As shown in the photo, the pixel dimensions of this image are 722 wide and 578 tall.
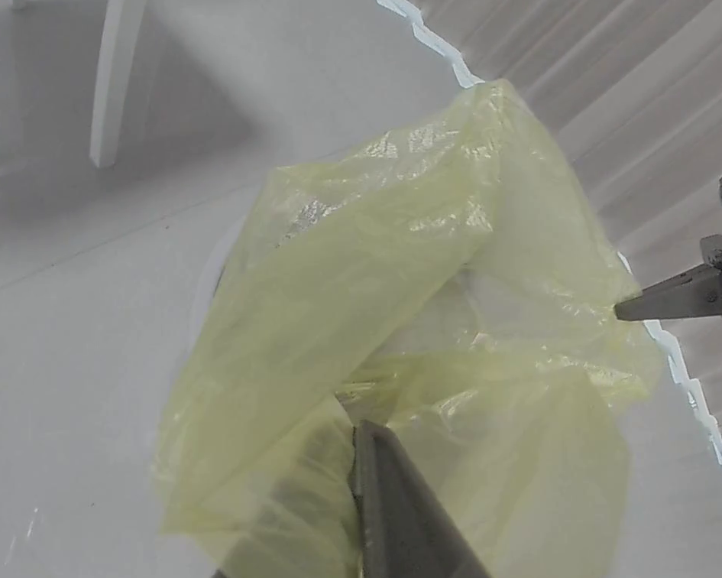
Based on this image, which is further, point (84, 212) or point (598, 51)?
point (598, 51)

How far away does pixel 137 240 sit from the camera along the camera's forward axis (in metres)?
0.420

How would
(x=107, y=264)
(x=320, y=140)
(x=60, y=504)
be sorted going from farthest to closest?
(x=320, y=140), (x=107, y=264), (x=60, y=504)

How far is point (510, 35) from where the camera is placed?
3.584 ft

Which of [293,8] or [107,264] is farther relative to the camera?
[293,8]

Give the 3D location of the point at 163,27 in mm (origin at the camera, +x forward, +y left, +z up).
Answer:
(565, 361, 464)

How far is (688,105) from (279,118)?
1.158 metres

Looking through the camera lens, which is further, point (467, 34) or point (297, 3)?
point (467, 34)

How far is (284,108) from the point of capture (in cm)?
65.1

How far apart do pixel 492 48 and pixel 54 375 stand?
142.6 cm

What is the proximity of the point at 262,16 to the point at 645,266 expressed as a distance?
140.9cm

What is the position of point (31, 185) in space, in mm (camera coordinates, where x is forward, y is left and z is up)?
(361, 383, 106)

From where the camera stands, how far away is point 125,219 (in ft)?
1.376

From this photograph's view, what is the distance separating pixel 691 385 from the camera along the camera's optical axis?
1.265 metres

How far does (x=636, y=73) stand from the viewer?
92.7 cm

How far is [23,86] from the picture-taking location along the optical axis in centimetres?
38.2

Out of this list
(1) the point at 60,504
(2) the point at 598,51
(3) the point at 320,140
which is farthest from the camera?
(2) the point at 598,51

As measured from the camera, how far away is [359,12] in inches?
40.63

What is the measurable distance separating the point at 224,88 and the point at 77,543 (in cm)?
65.3

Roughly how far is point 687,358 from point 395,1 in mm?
1729

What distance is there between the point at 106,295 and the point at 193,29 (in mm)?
547

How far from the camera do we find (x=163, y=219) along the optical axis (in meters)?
0.449

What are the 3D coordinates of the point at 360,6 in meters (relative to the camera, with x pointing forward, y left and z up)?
(1.060, -0.006, 0.891)
